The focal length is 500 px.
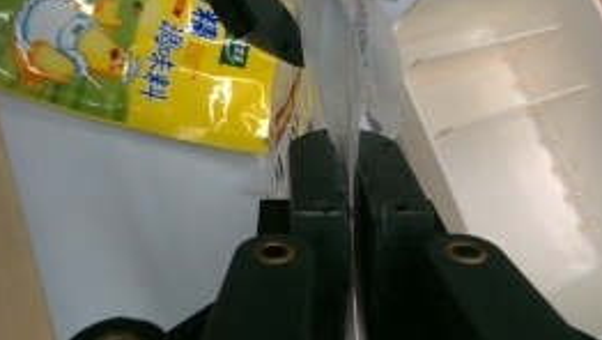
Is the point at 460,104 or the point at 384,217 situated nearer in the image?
the point at 384,217

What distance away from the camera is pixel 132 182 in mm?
318

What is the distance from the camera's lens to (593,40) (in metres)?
0.344

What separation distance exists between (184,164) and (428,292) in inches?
10.96

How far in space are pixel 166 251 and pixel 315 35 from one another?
0.207 m

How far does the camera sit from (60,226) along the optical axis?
30.1cm

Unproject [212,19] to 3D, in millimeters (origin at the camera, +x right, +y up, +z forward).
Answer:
(-63, 107, 350)

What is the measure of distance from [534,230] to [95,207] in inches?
12.47

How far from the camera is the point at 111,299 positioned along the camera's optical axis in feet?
0.985

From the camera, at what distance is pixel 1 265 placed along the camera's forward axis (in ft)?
0.959

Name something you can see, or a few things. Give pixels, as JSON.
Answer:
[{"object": "clear pouch", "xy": [329, 111]}]

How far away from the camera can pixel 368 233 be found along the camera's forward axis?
3.16 inches

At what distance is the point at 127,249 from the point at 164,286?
3.2 centimetres

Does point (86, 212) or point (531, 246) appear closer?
point (86, 212)

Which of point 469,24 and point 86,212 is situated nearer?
point 86,212

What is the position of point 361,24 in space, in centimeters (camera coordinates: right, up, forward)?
(1.8, 4.4, 14.7)

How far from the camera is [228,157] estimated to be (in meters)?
0.338

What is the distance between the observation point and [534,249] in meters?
0.384
